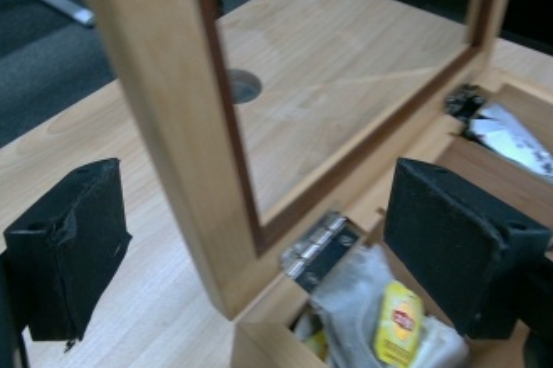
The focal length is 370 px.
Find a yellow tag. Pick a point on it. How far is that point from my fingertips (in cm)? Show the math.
Where the fingertips would meet: at (262, 196), depth ≈ 11.2 cm
Yellow tag: at (402, 306), depth ≈ 15.3 cm
Ahead = object depth - fingertip depth = 15.3 - 11.2 = 4.1 cm
Right of the fingertips ≈ 6.3 cm
Down from the fingertips ≈ 4.7 cm
Straight-line distance = √(ahead² + right² + down²) = √(4.1² + 6.3² + 4.7²) = 8.9 cm
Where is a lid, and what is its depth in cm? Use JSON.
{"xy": [345, 56], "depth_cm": 36.3}
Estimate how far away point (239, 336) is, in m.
0.137
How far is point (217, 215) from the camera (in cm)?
10.6
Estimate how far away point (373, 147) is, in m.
0.165
